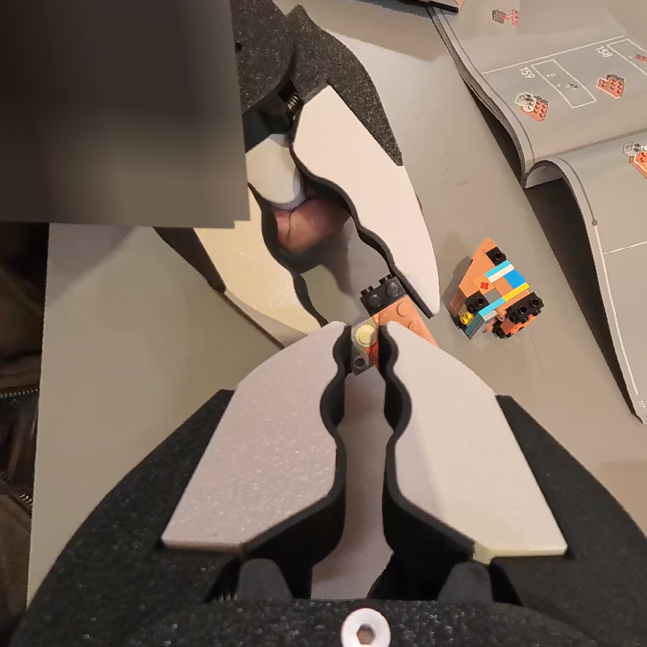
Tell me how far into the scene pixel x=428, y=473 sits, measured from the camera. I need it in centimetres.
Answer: 7.2 cm
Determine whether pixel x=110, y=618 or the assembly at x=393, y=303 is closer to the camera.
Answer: Pixel x=110, y=618
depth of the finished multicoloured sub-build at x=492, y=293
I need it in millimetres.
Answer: 210 mm
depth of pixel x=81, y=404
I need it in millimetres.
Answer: 249 mm
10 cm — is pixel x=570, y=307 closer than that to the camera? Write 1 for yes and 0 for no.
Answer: 0
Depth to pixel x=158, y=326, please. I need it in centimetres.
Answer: 26.2 cm
